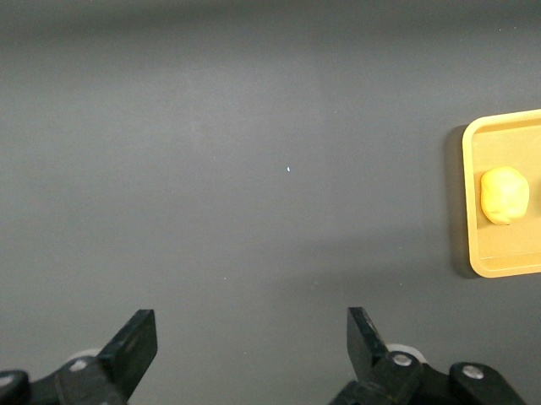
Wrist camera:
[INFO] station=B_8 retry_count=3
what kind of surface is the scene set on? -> It's a plain, smooth grey surface.
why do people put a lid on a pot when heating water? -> The lid traps heat and steam so the water boils faster.
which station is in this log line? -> B_8
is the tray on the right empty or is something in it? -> It isn't empty, there's a rounded yellow object in it.
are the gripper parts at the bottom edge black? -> Yes, they're black
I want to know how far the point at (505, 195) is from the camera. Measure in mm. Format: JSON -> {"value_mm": 504}
